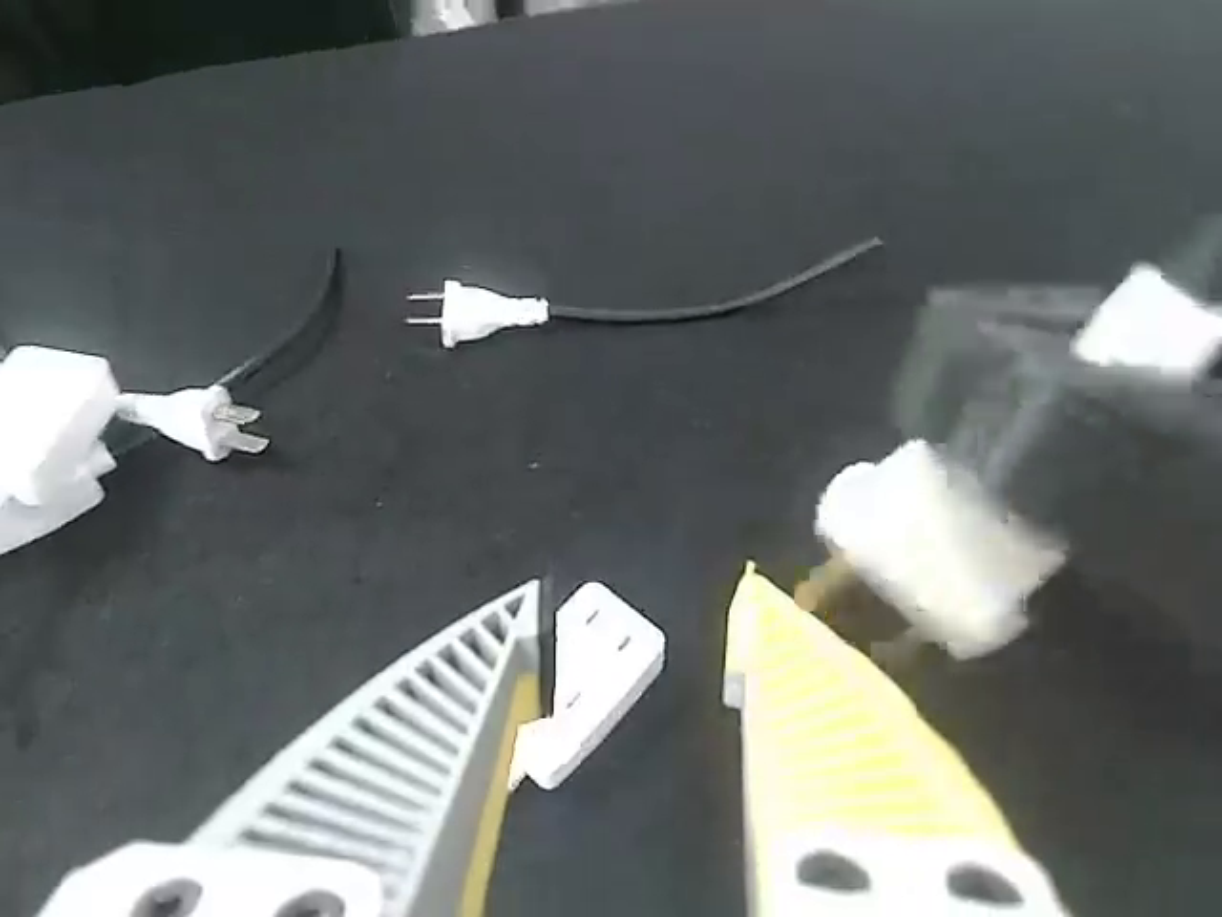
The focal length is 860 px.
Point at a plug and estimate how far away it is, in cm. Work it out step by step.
Position in the image: (201, 419)
Endpoints: (189, 388), (194, 449)
Size in the image = sqrt((194 - 189)^2 + (449 - 388)^2) = 61 px
Real size ≈ 1.9 cm
Distance = focal length * real size / size in the image = 860 * 1.9 / 61 = 26.8 cm
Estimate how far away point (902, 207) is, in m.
0.37
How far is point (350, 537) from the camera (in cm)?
25.0
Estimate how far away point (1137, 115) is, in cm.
41.6
